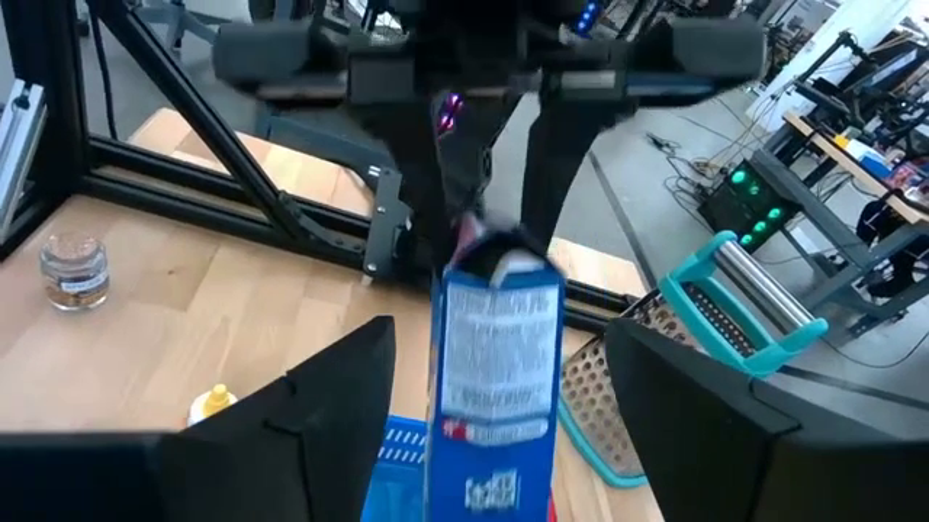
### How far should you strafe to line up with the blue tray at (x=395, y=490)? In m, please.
I'd say 0.066 m left.

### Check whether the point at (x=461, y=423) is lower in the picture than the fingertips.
Yes.

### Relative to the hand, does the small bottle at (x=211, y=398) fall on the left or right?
I'm going with left.

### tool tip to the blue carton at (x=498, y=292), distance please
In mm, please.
It measures 31 mm.

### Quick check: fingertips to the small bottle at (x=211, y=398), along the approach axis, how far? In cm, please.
Approx. 13.2 cm.

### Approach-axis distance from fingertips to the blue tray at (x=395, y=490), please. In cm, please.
About 19.8 cm, forward only.

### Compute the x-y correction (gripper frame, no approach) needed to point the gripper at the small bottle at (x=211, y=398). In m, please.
The gripper should go 0.158 m left and 0.117 m down.

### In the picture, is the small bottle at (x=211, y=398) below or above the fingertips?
In the picture, the small bottle at (x=211, y=398) is below the fingertips.

